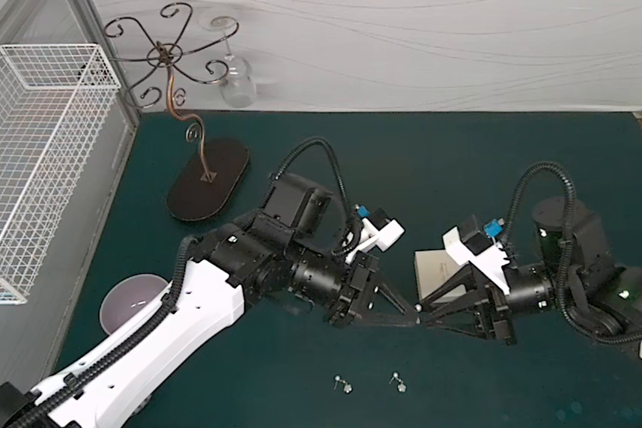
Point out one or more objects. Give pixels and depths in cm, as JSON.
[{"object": "black metal jewelry stand", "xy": [195, 198], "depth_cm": 107.3}, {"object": "clear glass cup", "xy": [237, 82], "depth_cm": 104.1}]
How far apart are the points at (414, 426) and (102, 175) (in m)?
0.796
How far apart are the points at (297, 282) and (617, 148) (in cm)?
86.6
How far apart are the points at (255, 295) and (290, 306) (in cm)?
6.4
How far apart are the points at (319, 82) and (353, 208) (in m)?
0.557
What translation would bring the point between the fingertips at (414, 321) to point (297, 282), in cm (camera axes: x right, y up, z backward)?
-13.5, 5.1, 2.8
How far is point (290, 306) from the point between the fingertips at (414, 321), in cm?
15.0
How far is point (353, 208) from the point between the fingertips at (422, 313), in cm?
15.6
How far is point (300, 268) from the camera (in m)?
0.622
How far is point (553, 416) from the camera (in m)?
0.833
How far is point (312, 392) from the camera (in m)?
0.846
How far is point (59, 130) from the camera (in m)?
0.669
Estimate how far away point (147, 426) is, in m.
0.829
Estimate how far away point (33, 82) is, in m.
0.821
